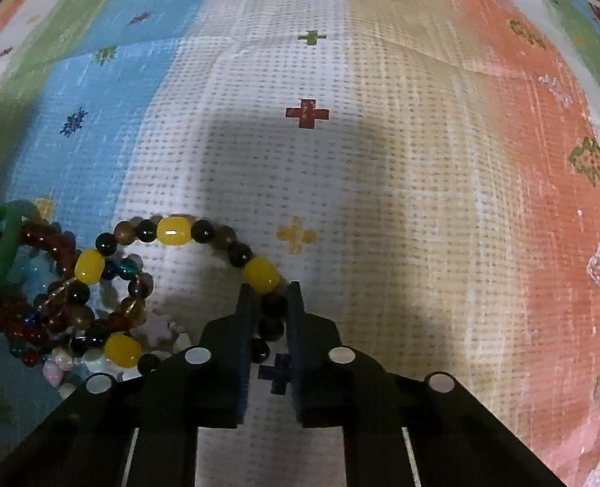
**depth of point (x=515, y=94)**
Roughly 155mm from the viewpoint.

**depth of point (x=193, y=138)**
Roughly 139mm from the viewpoint.

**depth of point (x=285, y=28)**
Roughly 165mm from the viewpoint.

